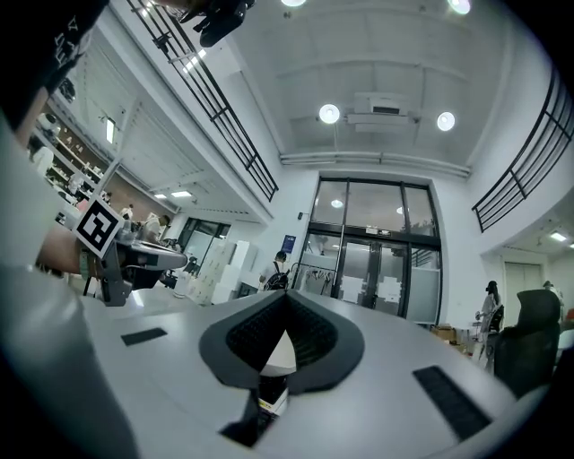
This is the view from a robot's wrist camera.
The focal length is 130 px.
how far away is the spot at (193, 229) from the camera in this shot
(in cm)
455.8

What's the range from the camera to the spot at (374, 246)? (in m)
2.714

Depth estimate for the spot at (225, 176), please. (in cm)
218.5

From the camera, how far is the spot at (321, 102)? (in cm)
261.5

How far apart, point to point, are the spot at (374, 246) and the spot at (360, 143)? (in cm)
286.3

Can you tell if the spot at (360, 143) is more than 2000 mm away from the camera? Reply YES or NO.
YES

